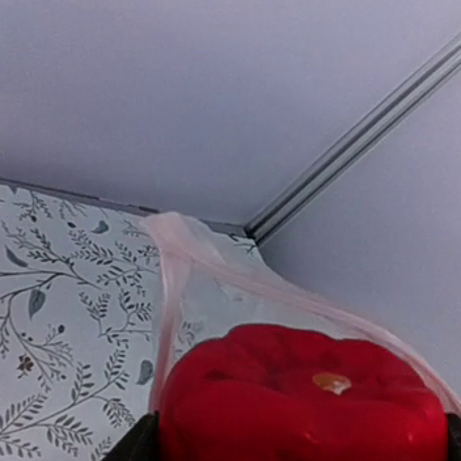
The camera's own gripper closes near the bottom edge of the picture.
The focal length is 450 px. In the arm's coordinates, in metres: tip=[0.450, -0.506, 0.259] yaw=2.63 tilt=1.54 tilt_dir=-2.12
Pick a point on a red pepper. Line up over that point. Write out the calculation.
Red pepper: pixel (296, 431)
Going straight down, the gripper lands at: (298, 438)
Gap right in the image ≈ -0.016 m
Gap up in the image ≈ -0.012 m
Image right, in the arm's axes = (cos(yaw), sin(yaw)) = (cos(2.63), sin(2.63)) = (-0.872, 0.490)
Image up, in the arm's axes = (-sin(yaw), cos(yaw)) = (-0.490, -0.872)
Move = gap right · image right + gap up · image up = -0.016 · (-0.872, 0.490) + (-0.012) · (-0.490, -0.872) = (0.020, 0.003) m
New position = tip + move = (0.450, -0.506) + (0.020, 0.003) = (0.470, -0.503) m
Length of the move = √(0.020² + 0.003²) = 0.02022 m
Lined up already (within 0.02 m)? 0.02022 ≥ 0.02, so no
